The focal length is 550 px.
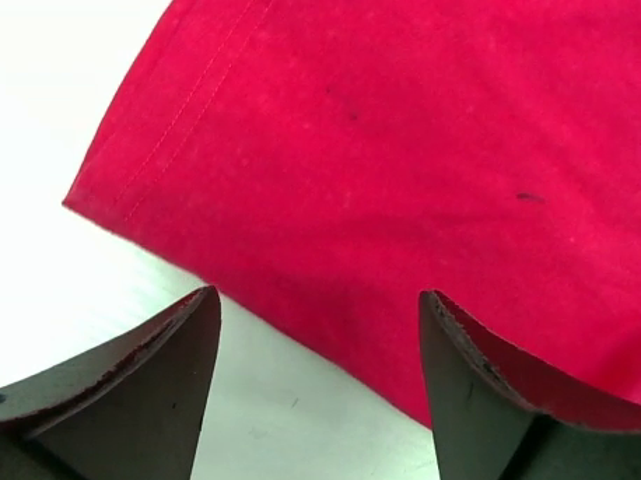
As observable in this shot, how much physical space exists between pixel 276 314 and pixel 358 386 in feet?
0.14

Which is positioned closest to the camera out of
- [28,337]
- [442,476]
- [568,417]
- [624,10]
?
[568,417]

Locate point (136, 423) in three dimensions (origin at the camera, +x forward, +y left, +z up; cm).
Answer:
(9.1, 3.0, -3.0)

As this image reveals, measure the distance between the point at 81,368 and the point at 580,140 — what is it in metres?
0.20

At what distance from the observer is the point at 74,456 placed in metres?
0.07

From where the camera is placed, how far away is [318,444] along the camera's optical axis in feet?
0.69

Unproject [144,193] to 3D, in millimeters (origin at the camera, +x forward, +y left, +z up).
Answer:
(192, 61, 16)

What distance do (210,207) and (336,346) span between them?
70 mm

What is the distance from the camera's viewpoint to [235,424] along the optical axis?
0.674 feet

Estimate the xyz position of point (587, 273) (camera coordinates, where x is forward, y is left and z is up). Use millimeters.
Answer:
(225, -111, -14)

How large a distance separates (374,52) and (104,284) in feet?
0.42

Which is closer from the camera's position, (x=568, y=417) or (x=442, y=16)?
(x=568, y=417)

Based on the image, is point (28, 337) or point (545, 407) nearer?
point (545, 407)

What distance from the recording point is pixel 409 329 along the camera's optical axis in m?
0.21

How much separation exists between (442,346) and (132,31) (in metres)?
0.15

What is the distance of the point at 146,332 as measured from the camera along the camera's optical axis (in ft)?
0.36

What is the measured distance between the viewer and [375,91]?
202mm

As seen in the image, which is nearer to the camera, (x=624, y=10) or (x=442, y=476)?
(x=442, y=476)

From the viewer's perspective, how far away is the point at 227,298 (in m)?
0.20

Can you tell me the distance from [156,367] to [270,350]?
10.8cm

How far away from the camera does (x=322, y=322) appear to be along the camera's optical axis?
0.21 metres

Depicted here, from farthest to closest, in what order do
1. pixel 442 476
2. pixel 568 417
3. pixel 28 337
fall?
pixel 28 337, pixel 442 476, pixel 568 417

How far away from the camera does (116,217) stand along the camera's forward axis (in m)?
0.19
